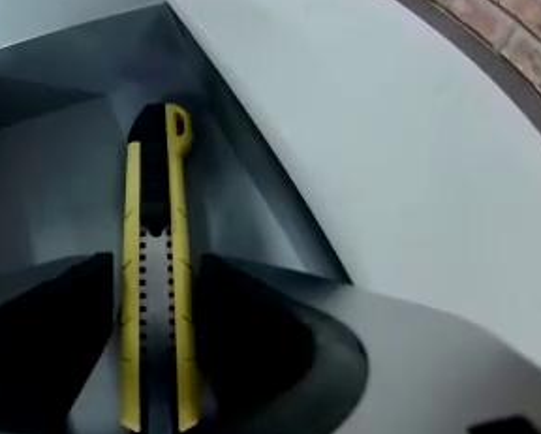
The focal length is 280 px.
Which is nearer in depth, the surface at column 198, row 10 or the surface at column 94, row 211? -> the surface at column 198, row 10
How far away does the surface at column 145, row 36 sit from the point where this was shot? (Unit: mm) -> 122 mm
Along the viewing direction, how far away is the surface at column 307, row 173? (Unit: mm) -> 88 mm
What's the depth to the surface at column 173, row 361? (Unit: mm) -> 109 mm
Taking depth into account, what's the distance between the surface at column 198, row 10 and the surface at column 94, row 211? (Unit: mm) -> 110 mm
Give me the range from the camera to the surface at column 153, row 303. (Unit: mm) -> 109 mm
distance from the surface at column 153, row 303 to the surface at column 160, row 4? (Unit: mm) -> 144 mm
